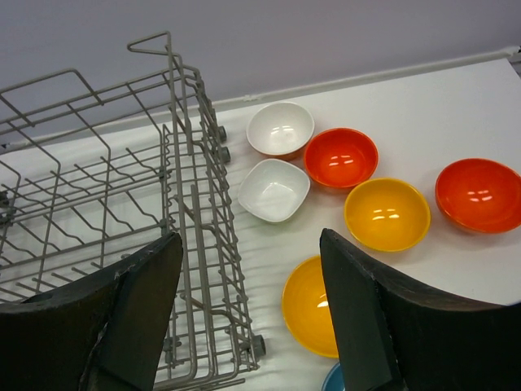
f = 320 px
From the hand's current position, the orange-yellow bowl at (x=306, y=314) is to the right.
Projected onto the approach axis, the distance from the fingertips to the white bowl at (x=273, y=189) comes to 27 centimetres.
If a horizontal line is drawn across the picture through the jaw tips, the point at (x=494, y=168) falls above it.
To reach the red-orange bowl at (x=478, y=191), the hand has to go right.
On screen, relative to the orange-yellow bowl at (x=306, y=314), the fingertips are higher.
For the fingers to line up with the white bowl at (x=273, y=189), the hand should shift 3 centimetres right.
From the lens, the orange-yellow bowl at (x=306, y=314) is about 42 centimetres away.
